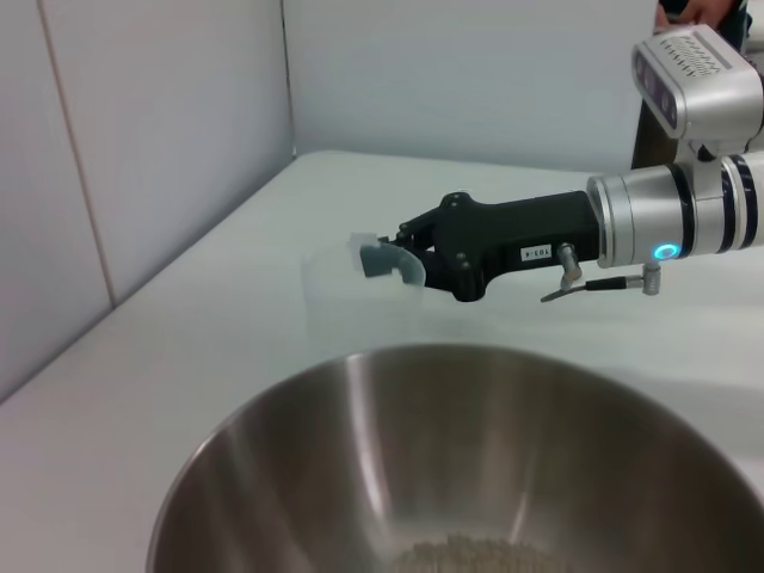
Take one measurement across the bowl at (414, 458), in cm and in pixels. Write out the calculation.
Actual span: about 20.3 cm
Edge pixels: (191, 458), (725, 458)
Span in pixels = 725 - 191 = 534 px
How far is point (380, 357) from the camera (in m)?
0.35
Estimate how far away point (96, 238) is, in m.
0.54
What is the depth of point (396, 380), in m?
0.35
